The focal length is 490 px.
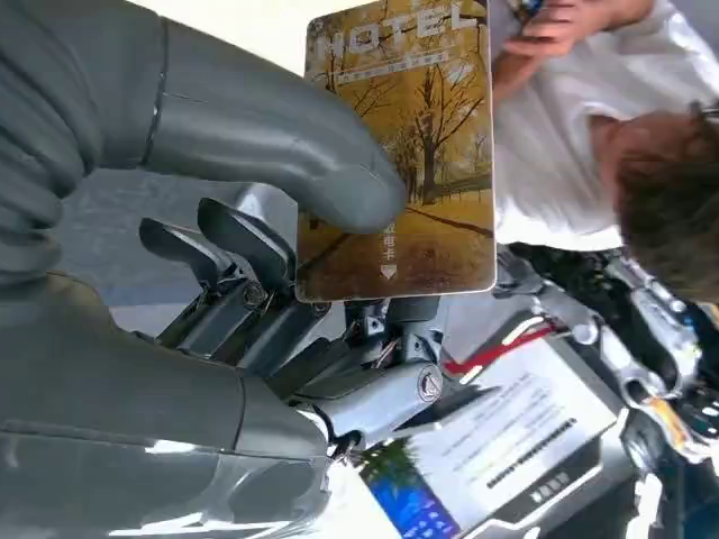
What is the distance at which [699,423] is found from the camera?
5.659 ft

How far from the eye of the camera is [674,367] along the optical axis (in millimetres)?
1665

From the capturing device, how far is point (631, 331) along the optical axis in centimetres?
176.4

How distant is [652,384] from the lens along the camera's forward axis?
1639 millimetres
